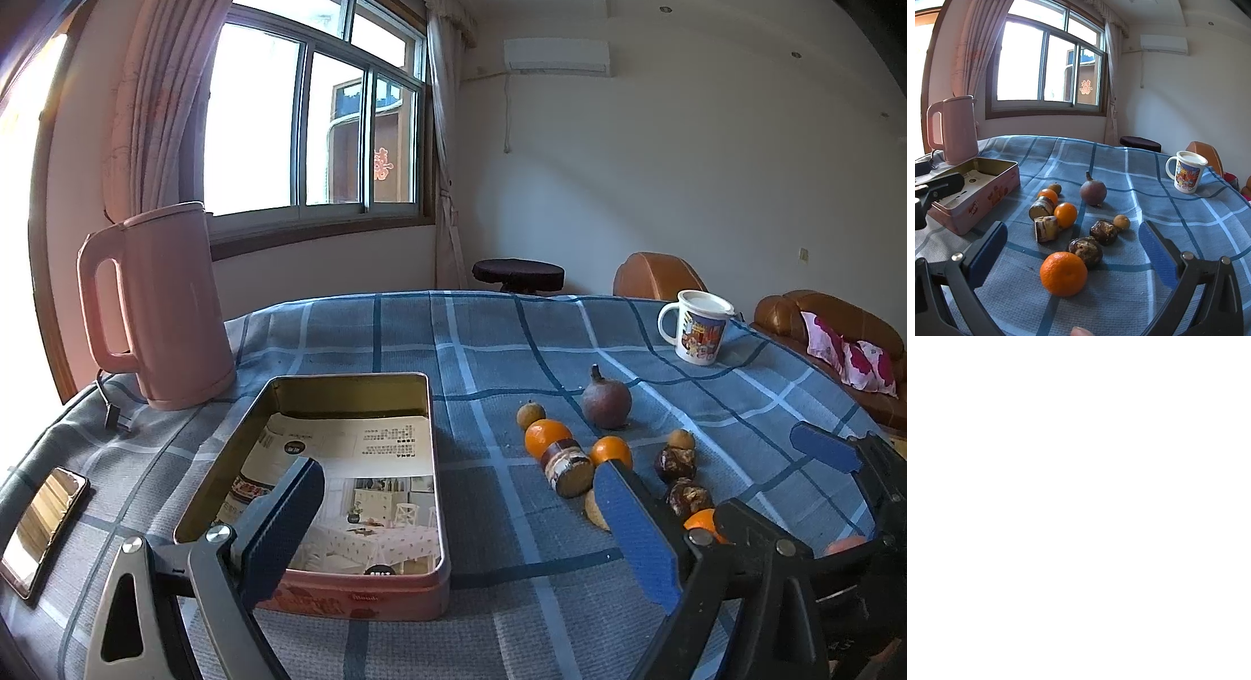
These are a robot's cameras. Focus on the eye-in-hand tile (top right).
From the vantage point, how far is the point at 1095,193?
10.72 inches

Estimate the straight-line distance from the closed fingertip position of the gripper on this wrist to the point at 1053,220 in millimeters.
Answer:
74

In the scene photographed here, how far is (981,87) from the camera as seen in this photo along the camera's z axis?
91.9cm

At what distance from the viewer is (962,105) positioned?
36.5 cm

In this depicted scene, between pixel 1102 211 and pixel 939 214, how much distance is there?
0.276 metres

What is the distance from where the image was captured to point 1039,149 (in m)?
0.494

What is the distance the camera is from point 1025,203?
10.53 inches

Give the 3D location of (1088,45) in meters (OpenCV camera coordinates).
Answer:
(0.115, -1.702, 1.706)

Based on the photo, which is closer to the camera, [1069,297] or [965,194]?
[1069,297]

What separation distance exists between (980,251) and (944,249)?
6.31 inches

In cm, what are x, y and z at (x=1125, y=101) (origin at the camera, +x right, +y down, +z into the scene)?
(74.2, -114.5, 247.5)

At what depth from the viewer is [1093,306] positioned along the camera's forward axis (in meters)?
0.110

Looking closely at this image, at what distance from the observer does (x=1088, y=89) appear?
2156 mm

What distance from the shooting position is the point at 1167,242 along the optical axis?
77 millimetres

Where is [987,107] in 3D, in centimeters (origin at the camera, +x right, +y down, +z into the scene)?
(-74.8, -50.0, 103.2)

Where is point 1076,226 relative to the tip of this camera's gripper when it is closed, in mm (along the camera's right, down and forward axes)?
(-1, 44, 101)

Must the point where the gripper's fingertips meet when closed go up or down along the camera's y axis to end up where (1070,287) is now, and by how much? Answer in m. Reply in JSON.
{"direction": "down", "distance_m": 0.062}

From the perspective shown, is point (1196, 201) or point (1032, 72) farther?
point (1032, 72)

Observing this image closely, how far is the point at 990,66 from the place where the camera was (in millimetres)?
905

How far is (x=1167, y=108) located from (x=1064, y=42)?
1738 millimetres

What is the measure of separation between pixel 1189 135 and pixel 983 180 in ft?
8.315

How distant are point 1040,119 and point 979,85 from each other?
0.740 m

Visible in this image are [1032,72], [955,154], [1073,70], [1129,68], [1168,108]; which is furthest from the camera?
[1129,68]

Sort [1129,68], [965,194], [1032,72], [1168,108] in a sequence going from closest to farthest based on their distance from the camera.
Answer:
[965,194] < [1032,72] < [1168,108] < [1129,68]

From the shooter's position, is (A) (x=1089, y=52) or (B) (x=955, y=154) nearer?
(B) (x=955, y=154)

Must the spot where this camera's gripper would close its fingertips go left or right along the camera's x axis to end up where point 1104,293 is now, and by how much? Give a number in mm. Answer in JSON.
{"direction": "right", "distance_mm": 33}

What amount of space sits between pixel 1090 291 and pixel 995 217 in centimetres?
18.1
